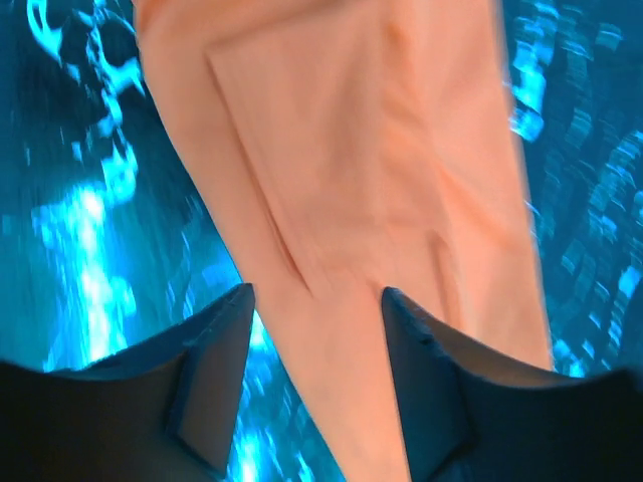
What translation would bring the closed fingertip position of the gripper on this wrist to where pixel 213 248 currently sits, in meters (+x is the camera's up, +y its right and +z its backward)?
(0.017, -0.066, -0.095)

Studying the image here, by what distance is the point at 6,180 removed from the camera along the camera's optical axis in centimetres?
19.8

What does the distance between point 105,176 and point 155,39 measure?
77mm

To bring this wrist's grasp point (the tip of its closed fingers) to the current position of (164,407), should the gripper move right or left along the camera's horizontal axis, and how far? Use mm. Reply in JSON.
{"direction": "left", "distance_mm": 25}

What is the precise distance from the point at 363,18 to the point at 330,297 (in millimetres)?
182

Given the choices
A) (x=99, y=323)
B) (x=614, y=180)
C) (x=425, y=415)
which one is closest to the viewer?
(x=425, y=415)

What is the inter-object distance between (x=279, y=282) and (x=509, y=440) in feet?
0.710

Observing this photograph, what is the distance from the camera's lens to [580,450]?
0.043 m

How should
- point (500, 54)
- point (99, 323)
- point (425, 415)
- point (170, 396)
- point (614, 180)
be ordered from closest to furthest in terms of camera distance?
point (170, 396) → point (425, 415) → point (99, 323) → point (500, 54) → point (614, 180)

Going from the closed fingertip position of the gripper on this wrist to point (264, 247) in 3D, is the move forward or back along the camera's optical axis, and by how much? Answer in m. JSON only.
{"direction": "forward", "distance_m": 0.105}

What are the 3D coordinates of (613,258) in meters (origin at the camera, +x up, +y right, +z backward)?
(-0.014, 0.292, -0.389)

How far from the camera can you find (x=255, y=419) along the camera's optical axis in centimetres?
29.0

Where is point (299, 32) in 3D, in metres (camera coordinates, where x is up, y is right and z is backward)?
(0.124, -0.014, -0.227)

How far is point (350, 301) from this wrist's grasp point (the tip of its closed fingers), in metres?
0.142

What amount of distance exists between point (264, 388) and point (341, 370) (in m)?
0.059

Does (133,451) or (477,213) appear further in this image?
(477,213)

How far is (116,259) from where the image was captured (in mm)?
226

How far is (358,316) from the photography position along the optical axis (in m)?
0.293

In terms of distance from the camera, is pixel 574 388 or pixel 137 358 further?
pixel 137 358

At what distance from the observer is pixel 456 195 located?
0.296m

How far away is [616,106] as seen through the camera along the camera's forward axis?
33.4cm

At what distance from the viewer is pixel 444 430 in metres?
0.078

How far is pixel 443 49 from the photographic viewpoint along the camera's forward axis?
10.30 inches

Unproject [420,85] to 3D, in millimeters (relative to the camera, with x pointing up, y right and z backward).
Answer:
(107, 65, -261)

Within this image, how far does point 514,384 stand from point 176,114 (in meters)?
0.213

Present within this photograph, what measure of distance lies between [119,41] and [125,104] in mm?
31

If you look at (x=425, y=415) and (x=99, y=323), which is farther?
(x=99, y=323)
